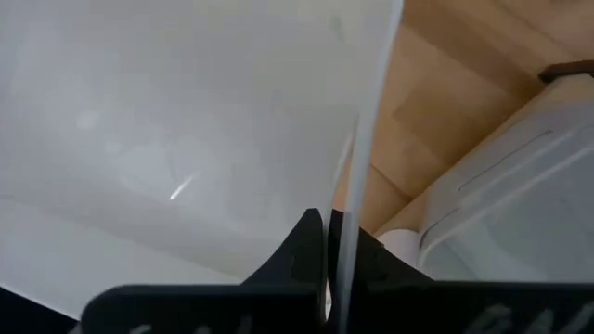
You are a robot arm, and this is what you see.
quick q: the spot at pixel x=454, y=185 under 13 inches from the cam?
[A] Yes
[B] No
A
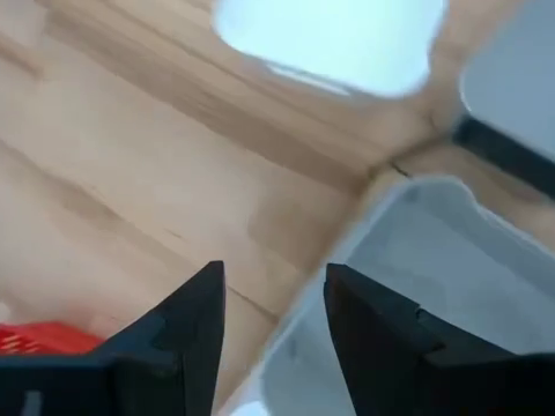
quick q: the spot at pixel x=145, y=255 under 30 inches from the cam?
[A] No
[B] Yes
B
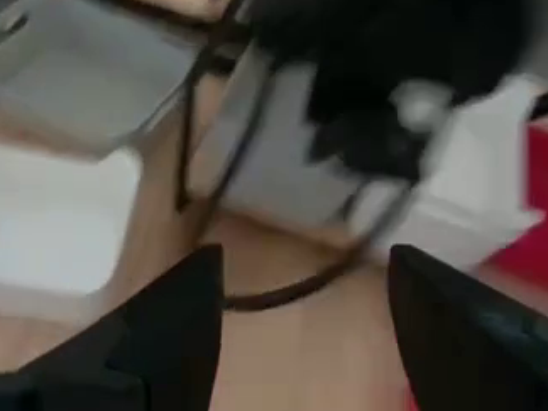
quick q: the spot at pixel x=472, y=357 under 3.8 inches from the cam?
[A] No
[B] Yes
B
